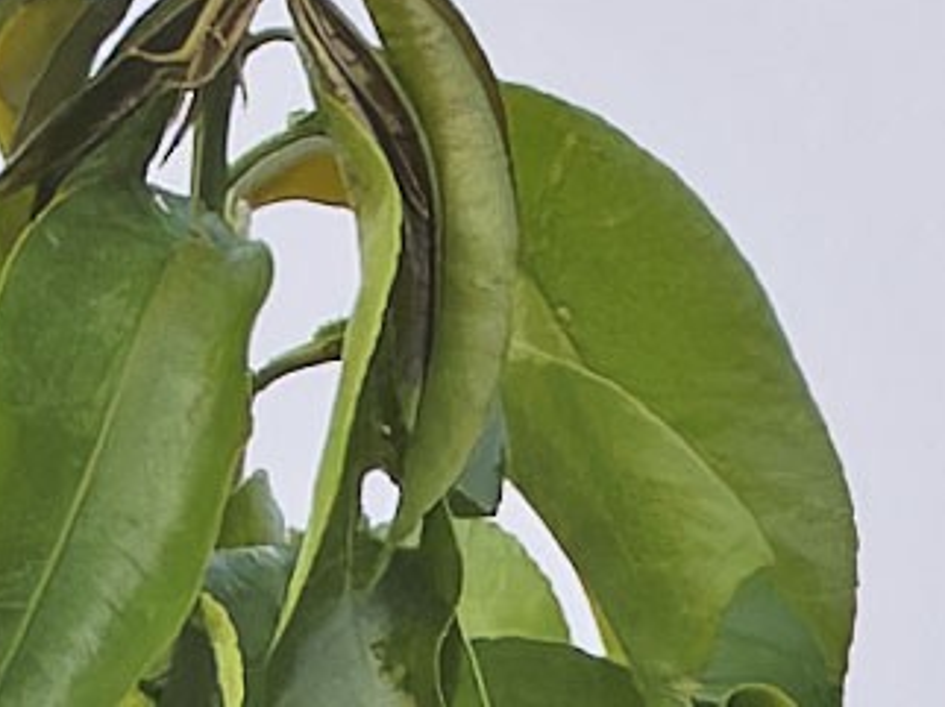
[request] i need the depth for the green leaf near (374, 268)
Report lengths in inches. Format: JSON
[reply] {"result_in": 29.3}
